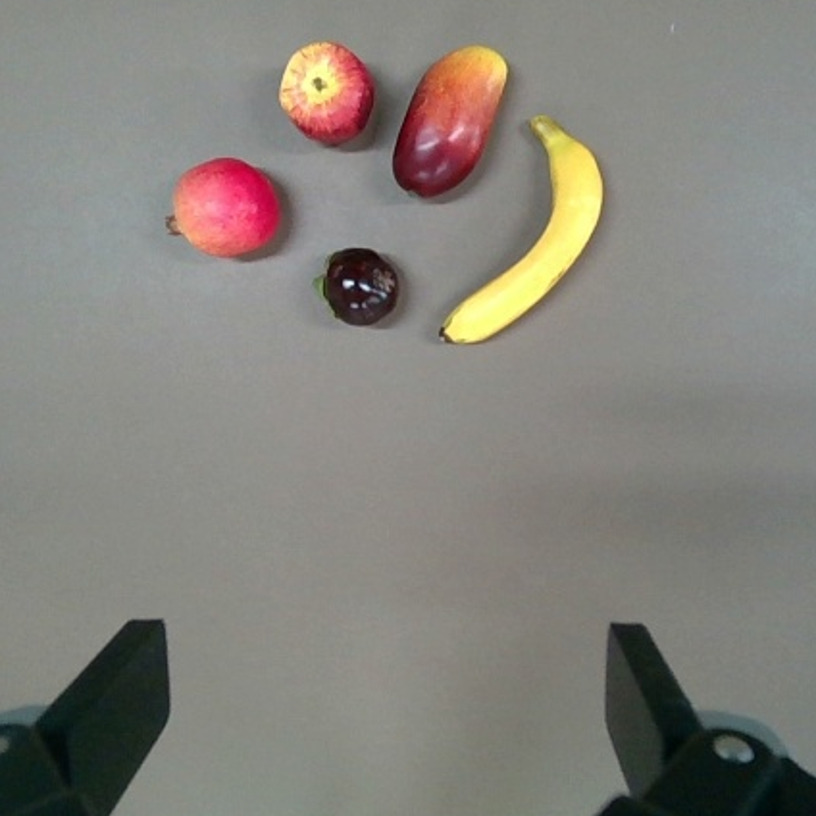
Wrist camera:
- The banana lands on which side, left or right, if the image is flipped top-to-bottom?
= right
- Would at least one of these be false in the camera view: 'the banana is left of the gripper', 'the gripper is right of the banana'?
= yes
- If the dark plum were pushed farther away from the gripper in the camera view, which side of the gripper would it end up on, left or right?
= left
